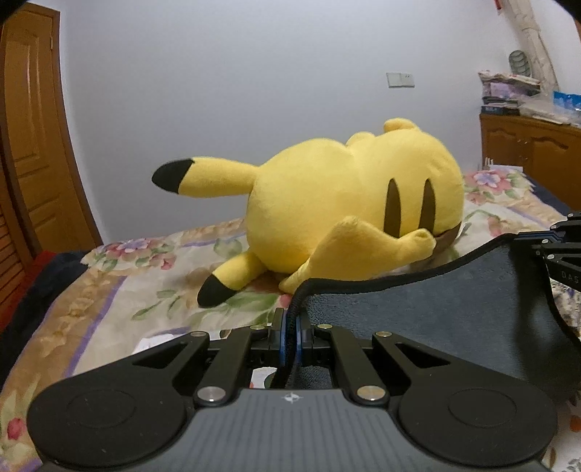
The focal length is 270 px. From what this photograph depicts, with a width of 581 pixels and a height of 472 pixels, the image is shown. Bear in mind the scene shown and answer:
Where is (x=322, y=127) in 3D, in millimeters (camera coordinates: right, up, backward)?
(158, 661, -1332)

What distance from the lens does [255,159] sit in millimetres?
1377

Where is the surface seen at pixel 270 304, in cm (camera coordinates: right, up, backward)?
(-3.4, -8.0, -40.5)

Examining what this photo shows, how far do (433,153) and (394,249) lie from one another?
18.5 centimetres

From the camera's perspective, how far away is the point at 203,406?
2.17 inches

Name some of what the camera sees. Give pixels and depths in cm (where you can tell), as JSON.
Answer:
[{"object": "floral bedspread", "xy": [119, 291], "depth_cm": 47.8}, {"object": "wooden cabinet", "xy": [533, 152]}, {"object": "wooden door", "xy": [32, 145]}, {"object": "dark blue-grey towel", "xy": [442, 309], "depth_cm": 20.6}, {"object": "large yellow plush toy", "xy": [348, 203], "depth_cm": 37.1}]

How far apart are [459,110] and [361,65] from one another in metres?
0.70

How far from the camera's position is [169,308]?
0.44 metres

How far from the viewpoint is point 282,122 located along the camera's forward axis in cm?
130.5

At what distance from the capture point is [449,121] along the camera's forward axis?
52.31 inches

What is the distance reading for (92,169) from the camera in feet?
4.17

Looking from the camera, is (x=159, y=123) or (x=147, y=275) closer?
(x=147, y=275)

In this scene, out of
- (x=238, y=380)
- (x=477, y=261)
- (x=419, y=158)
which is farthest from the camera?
(x=419, y=158)

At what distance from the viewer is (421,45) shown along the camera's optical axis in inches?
43.93

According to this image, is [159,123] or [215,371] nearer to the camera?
[215,371]

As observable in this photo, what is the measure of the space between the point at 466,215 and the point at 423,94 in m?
1.15

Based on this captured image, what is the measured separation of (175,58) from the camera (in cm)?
107.2

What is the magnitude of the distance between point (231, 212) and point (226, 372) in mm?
1483
